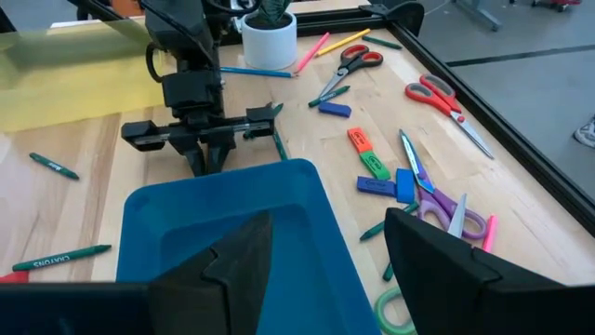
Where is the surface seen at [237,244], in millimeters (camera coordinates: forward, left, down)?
(75, 15, 19)

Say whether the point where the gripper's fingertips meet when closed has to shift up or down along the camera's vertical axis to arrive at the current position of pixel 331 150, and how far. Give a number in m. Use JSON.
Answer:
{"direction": "up", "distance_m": 0.044}

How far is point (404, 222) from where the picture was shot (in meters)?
0.09

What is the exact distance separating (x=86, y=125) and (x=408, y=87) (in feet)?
1.67

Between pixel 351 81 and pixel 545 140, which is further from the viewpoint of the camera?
pixel 545 140

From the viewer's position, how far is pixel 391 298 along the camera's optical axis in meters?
0.29

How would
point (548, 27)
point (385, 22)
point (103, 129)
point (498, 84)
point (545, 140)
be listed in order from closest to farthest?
1. point (103, 129)
2. point (385, 22)
3. point (545, 140)
4. point (498, 84)
5. point (548, 27)

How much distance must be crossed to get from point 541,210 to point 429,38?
2516 mm

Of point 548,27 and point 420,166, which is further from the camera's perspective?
point 548,27

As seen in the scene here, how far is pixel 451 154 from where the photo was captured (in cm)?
41.5

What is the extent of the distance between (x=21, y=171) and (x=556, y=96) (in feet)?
8.55

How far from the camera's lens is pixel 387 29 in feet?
2.18

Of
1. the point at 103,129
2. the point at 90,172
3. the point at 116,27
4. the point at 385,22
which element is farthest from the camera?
the point at 385,22

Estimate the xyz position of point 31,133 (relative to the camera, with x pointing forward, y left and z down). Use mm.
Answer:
(431, 387, -51)

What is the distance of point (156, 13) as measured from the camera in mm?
309

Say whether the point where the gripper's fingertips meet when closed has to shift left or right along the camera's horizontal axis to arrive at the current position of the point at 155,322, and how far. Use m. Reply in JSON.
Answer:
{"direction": "left", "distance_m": 0.028}

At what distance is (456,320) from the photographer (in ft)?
0.21

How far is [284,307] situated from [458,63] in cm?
242.1

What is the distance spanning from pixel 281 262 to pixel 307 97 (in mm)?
287

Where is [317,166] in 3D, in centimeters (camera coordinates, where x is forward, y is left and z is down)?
(39.8, -2.5, -0.4)

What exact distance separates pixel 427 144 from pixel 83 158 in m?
0.47

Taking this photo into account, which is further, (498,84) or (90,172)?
(498,84)

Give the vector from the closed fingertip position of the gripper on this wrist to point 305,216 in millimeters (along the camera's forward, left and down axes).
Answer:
(235, 3, 35)

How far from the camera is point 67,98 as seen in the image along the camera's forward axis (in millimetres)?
420

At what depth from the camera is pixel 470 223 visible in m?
0.34

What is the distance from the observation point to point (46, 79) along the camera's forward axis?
51.5cm

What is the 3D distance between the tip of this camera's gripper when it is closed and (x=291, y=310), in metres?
0.20
